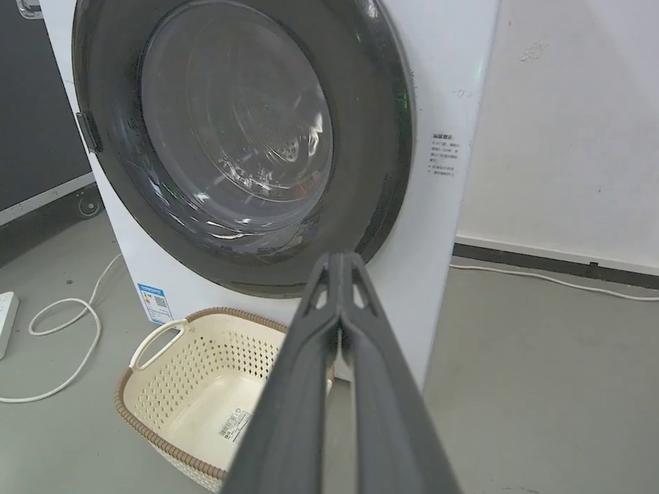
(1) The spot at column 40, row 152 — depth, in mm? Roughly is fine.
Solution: 1059
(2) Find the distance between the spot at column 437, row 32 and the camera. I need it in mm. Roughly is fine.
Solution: 330
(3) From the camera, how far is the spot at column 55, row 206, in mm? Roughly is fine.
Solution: 1325
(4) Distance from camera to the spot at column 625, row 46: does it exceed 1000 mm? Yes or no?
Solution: No.
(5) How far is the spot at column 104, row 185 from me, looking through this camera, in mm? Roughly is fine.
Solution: 607
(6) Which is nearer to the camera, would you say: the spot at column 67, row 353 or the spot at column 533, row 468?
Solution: spot at column 533, row 468
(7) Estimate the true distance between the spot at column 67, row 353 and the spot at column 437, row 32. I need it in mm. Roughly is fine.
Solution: 924
